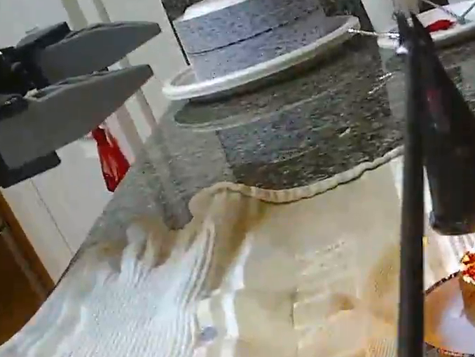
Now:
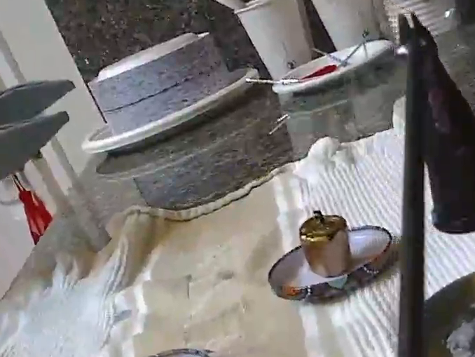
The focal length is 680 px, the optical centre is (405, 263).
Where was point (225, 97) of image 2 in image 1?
[321, 48]
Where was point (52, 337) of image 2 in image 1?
[118, 349]
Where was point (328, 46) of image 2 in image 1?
out of view
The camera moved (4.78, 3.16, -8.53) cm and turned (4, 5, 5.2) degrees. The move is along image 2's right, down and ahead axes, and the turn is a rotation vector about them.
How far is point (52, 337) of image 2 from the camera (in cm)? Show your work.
Match in image 1: (118, 349)
Lens distortion: too large to triangulate
Estimated depth: about 37.9 cm
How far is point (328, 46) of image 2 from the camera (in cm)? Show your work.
Match in image 1: out of view, so can't triangulate
Estimated depth: about 95.3 cm
